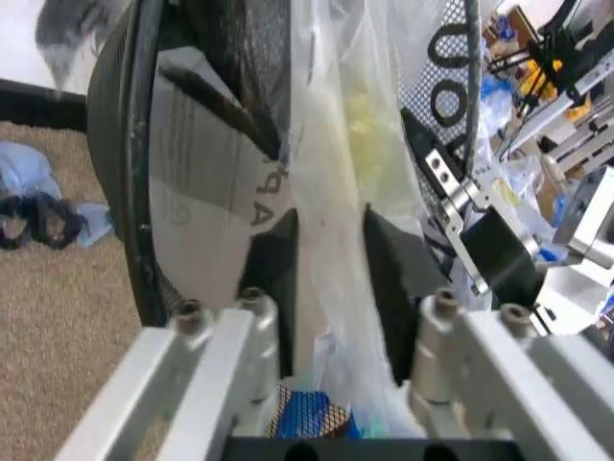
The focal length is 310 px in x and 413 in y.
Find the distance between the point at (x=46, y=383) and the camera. The depth is 33.4 cm.
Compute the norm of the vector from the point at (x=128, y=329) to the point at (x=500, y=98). About 101.6 cm apart.
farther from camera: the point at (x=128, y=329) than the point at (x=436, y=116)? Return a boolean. True
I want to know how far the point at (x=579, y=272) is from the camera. 19.2 cm or so.
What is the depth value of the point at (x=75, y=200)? Maybe 41.9 cm.
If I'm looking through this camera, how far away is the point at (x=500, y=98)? Looks like 90.4 cm.
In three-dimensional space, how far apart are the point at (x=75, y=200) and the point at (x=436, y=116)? I get 45.1 cm.
